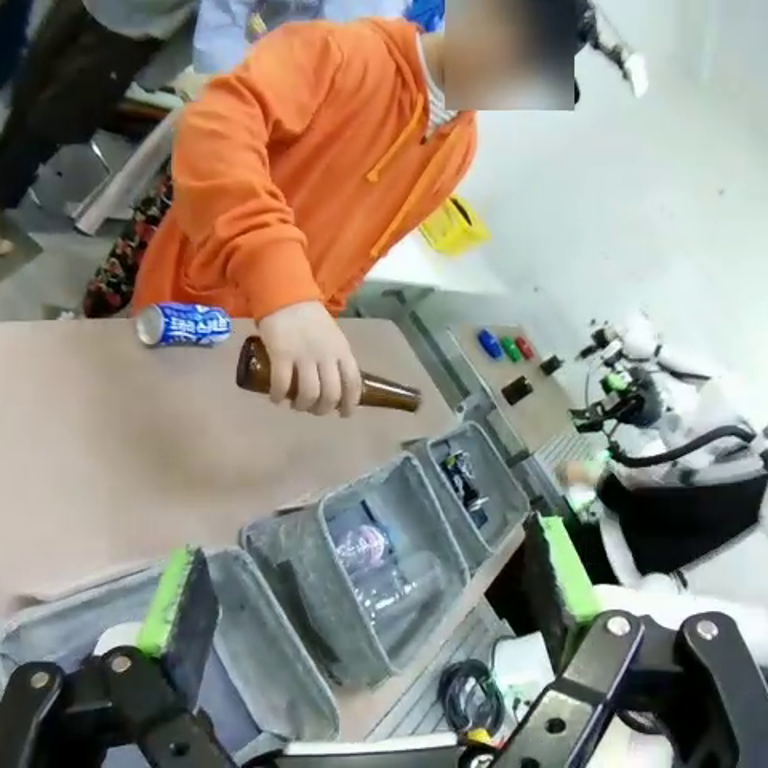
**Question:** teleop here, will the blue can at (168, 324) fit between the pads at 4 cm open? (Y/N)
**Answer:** N.

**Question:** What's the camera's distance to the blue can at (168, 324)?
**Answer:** That's 0.701 m.

